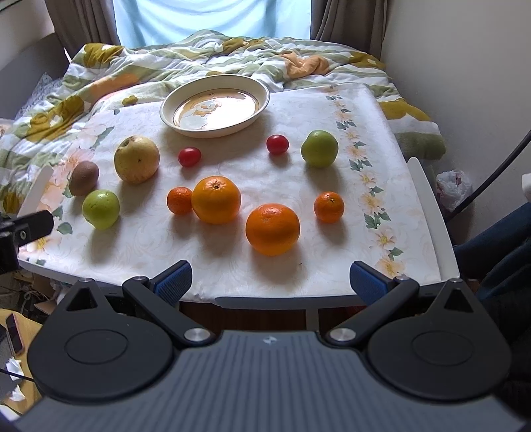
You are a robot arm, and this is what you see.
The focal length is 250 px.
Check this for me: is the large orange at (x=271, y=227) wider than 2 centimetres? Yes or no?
yes

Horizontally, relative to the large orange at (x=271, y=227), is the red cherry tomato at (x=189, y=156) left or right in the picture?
left

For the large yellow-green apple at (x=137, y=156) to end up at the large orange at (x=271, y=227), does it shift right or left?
right

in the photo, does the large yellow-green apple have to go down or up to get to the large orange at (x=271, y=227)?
down

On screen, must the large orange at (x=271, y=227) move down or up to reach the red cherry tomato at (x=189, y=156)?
up

